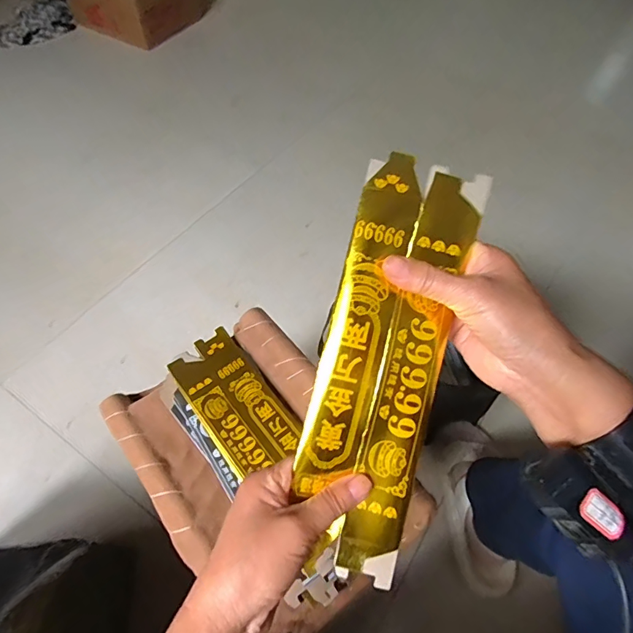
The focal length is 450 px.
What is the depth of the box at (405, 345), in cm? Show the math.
Edges: (411, 156), (307, 573)
Actual size ≈ 29.2 cm
Size in pixels = √((411 - 307)² + (573 - 156)²) = 430 px
Depth = focal length × actual size / size in pixels = 450 × 29.2 / 430 = 30.6 cm
